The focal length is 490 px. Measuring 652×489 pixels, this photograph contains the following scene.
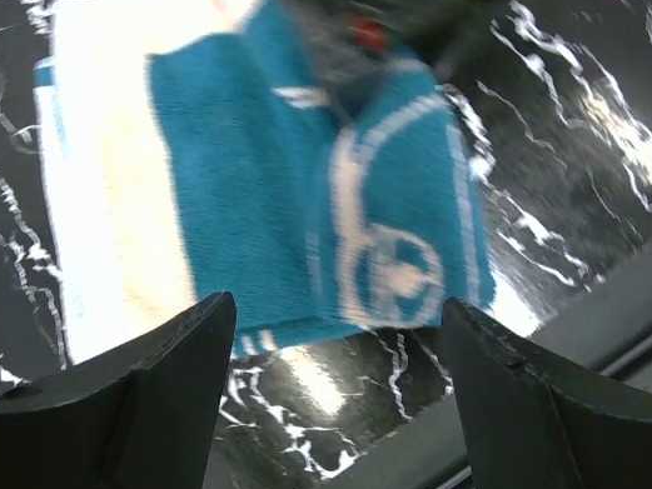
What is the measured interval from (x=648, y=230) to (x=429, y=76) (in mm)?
139

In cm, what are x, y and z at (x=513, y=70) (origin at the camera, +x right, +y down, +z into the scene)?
(9.2, -8.6, 23.6)

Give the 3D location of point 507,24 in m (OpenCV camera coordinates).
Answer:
(0.090, -0.109, 0.238)

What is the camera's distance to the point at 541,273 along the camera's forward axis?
0.232 m

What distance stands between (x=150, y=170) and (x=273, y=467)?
0.165 metres

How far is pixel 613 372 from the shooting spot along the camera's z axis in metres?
0.226

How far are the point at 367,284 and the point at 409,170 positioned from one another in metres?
0.044

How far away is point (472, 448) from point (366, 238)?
8.1 centimetres

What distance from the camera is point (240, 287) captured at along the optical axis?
238mm

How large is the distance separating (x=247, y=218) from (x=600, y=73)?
0.184 metres

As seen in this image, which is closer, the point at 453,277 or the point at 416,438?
the point at 453,277

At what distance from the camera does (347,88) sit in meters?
0.140

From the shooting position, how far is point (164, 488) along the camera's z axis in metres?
0.096

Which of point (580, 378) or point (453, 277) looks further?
point (453, 277)

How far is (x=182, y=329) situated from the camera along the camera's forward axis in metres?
0.112

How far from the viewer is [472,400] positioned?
0.120 metres

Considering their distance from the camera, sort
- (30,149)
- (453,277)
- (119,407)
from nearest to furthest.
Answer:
(119,407)
(453,277)
(30,149)

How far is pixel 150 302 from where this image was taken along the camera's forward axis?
9.59 inches

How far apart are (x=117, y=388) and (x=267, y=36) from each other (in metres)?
0.201

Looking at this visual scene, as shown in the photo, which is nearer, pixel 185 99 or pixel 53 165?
pixel 185 99

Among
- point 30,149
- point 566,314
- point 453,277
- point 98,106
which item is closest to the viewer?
point 453,277

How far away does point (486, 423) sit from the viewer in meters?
0.109

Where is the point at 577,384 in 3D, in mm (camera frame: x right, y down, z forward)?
(43, 24, 81)
